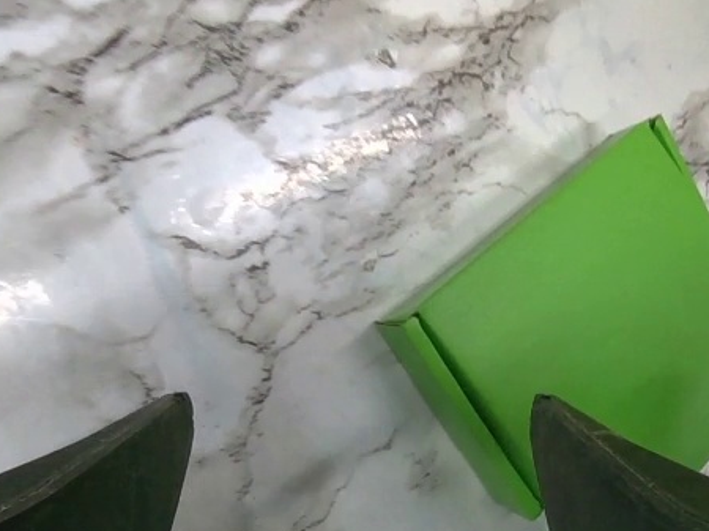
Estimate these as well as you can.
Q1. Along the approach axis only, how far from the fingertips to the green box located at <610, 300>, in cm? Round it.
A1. 6 cm forward.

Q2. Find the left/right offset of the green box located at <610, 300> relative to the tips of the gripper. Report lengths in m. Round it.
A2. About 0.08 m right.

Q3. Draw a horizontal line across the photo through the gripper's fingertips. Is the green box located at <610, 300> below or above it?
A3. In the photo, the green box located at <610, 300> is above the gripper's fingertips.

